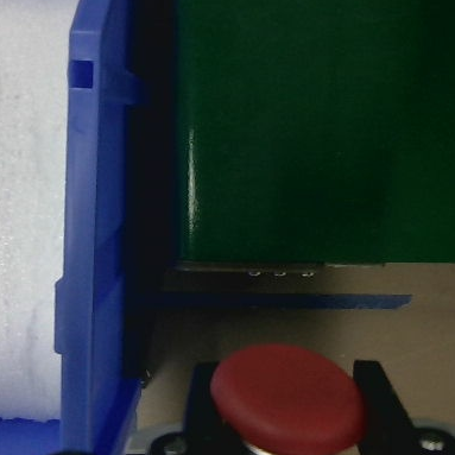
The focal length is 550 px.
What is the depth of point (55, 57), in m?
0.30
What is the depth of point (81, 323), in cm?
21.6
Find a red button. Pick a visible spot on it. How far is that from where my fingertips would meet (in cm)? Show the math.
Where the fingertips would meet: at (286, 398), depth ≈ 16.0 cm
Red button: at (291, 403), depth ≈ 12.9 cm
Ahead = object depth - fingertip depth = 12.9 - 16.0 = -3.1 cm
Right of the fingertips ≈ -0.1 cm
Down from the fingertips ≈ -1.0 cm
Total distance = √(ahead² + right² + down²) = √((-3.1)² + (-0.1)² + (-1.0)²) = 3.3 cm
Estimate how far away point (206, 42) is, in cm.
26.6
